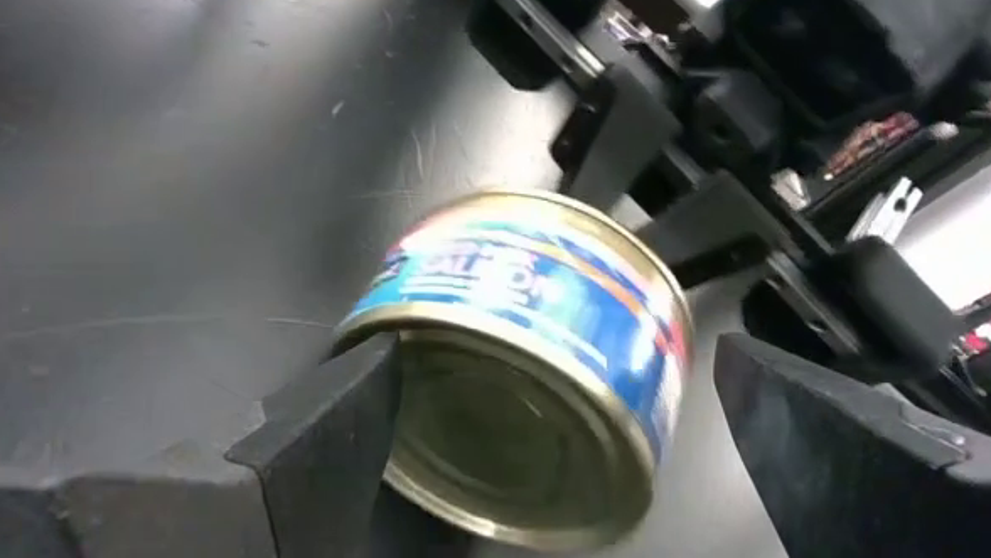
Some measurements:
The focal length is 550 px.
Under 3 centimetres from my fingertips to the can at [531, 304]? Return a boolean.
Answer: True
